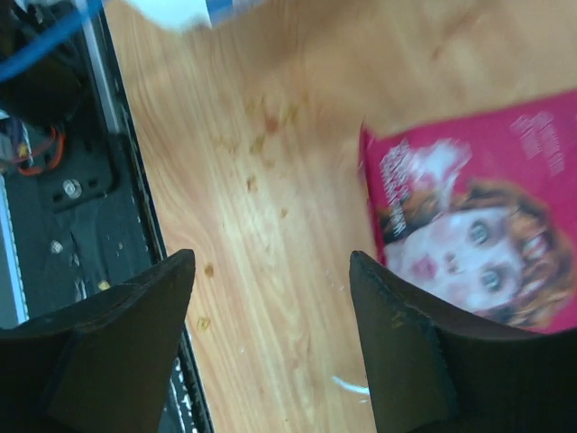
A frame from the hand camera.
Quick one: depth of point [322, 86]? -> 28.5 cm.
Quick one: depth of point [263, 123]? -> 28.8 cm.
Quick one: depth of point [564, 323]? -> 19.2 cm.
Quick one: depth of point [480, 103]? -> 26.3 cm.
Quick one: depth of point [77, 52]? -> 31.7 cm.
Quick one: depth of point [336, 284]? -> 26.0 cm.
